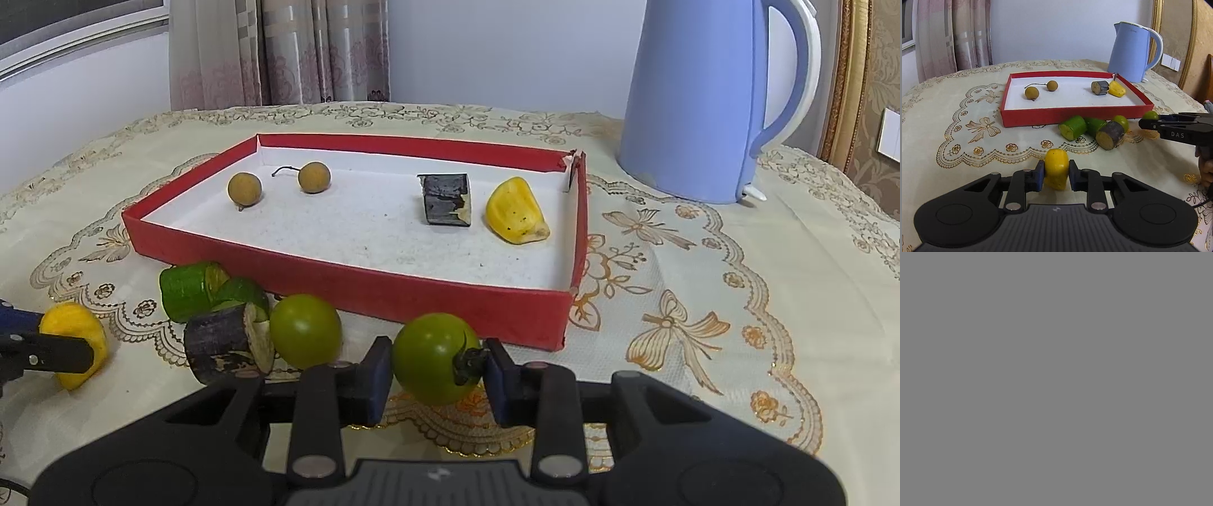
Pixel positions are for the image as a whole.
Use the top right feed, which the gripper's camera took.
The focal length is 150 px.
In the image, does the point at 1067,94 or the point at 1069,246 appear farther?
the point at 1067,94

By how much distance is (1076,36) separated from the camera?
97.4 centimetres

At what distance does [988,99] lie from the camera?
31.4cm

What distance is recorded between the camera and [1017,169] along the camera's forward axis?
180 millimetres

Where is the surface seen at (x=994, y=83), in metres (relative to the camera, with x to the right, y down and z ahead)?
(-0.183, -0.135, 0.387)

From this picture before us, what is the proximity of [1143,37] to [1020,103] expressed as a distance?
1.597ft

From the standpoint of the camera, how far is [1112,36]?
0.926 metres

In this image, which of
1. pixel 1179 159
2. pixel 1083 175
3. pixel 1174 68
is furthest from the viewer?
pixel 1174 68

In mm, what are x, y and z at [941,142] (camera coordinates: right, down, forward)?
(-207, 24, 201)

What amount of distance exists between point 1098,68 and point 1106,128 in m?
0.446

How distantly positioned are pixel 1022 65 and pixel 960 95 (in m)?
0.262

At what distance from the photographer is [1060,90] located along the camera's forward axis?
351 mm

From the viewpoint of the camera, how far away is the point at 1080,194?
0.516 feet

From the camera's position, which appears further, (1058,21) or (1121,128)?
(1058,21)

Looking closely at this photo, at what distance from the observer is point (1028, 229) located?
0.046 meters

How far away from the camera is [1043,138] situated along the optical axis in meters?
0.228

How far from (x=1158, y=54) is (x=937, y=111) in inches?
29.03
